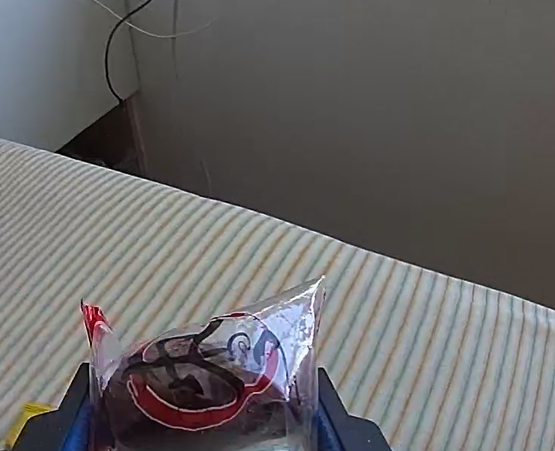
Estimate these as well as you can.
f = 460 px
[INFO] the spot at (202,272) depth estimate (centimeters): 29
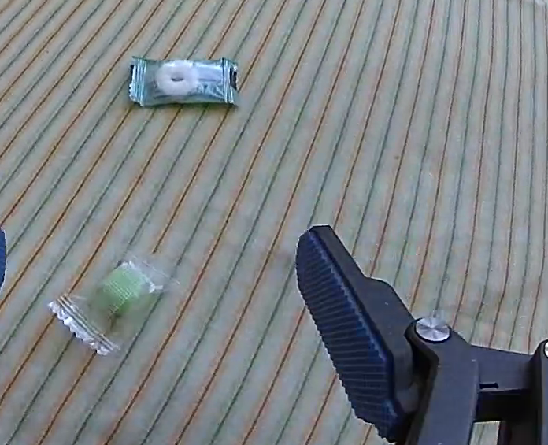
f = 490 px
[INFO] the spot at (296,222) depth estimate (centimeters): 18
